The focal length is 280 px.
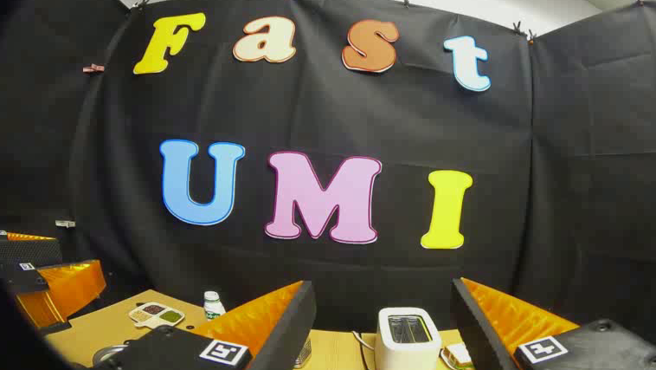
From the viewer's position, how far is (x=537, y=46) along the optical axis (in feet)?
2.880

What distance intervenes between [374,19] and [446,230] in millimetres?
973

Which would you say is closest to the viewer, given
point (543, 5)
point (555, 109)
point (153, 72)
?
point (555, 109)

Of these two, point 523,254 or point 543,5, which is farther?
point 543,5

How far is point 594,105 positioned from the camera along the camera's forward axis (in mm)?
620

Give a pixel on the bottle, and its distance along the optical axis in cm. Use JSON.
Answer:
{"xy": [214, 305], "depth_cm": 61.7}

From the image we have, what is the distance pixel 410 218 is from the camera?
90.1 cm

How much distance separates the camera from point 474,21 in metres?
0.928

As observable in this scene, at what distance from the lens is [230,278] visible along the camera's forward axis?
0.904m

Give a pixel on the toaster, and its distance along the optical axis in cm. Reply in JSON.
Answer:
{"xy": [408, 344], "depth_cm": 47.1}

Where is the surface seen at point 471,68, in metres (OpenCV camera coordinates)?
(0.560, -0.531, 0.911)

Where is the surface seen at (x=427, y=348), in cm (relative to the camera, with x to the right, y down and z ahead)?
(17.5, 38.3, 44.5)

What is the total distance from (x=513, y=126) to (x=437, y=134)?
35.1 cm

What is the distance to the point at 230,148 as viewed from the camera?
0.903m

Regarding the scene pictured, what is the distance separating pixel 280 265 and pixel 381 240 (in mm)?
355

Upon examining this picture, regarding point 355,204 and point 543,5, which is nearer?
point 355,204

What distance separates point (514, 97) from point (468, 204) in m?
0.562

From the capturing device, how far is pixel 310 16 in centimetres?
93.5

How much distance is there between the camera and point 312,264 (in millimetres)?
909
